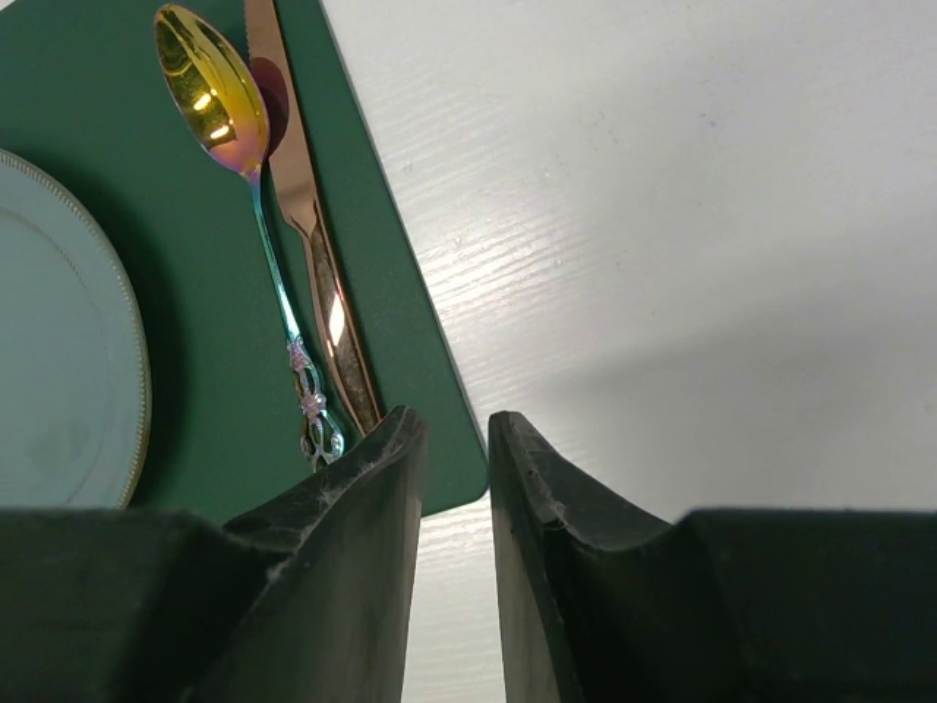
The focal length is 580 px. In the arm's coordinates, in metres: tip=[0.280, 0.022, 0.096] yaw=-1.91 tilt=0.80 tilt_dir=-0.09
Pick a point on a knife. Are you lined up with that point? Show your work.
Knife: pixel (290, 164)
Spot straight below the gripper: (513, 371)
Gap right in the picture ≈ -0.096 m
Gap up in the picture ≈ 0.086 m
Picture right, in the arm's axes = (cos(yaw), sin(yaw)) = (cos(-1.91), sin(-1.91)) = (-0.333, -0.943)
Picture up, in the arm's axes = (-sin(yaw), cos(yaw)) = (0.943, -0.333)
Move = gap right · picture right + gap up · picture up = -0.096 · (-0.333, -0.943) + 0.086 · (0.943, -0.333) = (0.113, 0.062) m
Goal = tip + move = (0.280, 0.022) + (0.113, 0.062) = (0.393, 0.084) m
Length of the move = √(0.113² + 0.062²) = 0.129 m
Lined up (within 0.02 m)? 0.129 ≥ 0.02, so no
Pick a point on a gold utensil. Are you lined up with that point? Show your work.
Gold utensil: pixel (210, 81)
Spot straight below the gripper: (513, 371)
Gap right in the picture ≈ -0.117 m
Gap up in the picture ≈ 0.115 m
Picture right, in the arm's axes = (cos(yaw), sin(yaw)) = (cos(-1.91), sin(-1.91)) = (-0.333, -0.943)
Picture up, in the arm's axes = (-sin(yaw), cos(yaw)) = (0.943, -0.333)
Move = gap right · picture right + gap up · picture up = -0.117 · (-0.333, -0.943) + 0.115 · (0.943, -0.333) = (0.147, 0.072) m
Goal = tip + move = (0.280, 0.022) + (0.147, 0.072) = (0.427, 0.094) m
Length of the move = √(0.147² + 0.072²) = 0.164 m
Lined up (within 0.02 m)? 0.164 ≥ 0.02, so no
